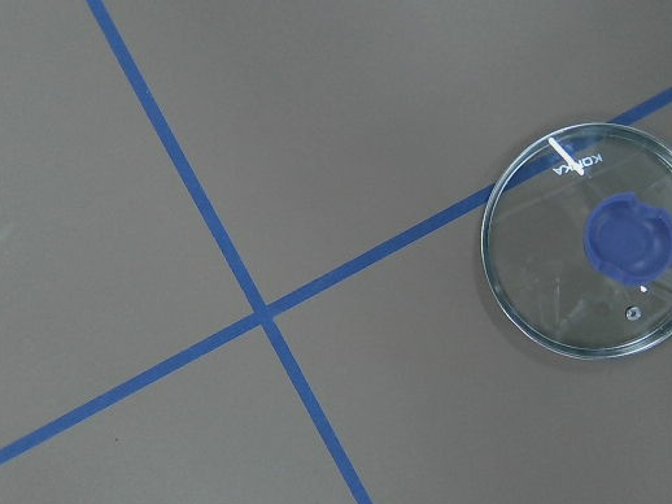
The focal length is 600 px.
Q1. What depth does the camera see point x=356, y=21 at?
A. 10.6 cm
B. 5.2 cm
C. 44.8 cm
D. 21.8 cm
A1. C

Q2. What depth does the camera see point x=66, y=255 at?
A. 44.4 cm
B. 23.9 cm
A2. A

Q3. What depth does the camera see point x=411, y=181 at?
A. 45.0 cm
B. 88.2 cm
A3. A

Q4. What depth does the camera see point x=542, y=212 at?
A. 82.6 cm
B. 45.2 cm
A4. B

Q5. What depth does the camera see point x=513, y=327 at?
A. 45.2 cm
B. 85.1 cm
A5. A

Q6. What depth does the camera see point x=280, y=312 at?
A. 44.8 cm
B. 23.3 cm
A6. A

